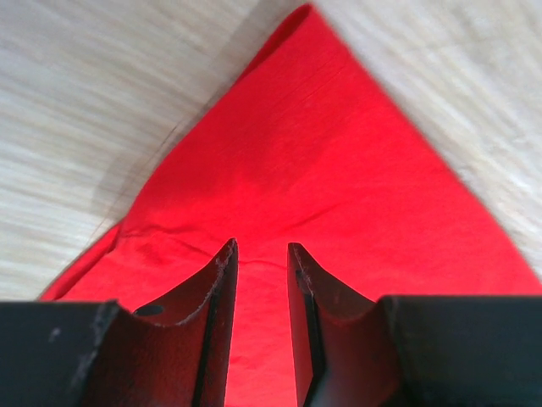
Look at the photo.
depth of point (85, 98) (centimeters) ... 12.2
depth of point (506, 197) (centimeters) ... 21.2
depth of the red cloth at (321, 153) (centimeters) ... 15.7
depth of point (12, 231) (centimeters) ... 15.7
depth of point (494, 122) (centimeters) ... 16.6
